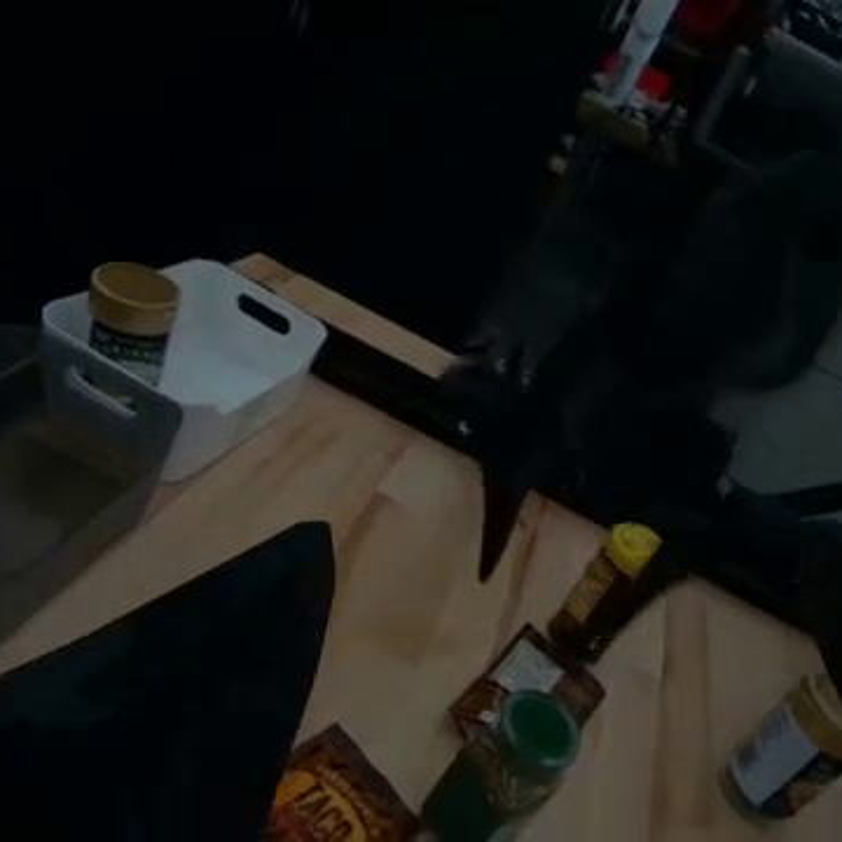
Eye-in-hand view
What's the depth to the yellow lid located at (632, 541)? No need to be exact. 545 mm
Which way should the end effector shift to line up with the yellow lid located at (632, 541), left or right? Right
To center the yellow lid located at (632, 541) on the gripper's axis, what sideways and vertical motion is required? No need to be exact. Right by 80 mm; down by 207 mm
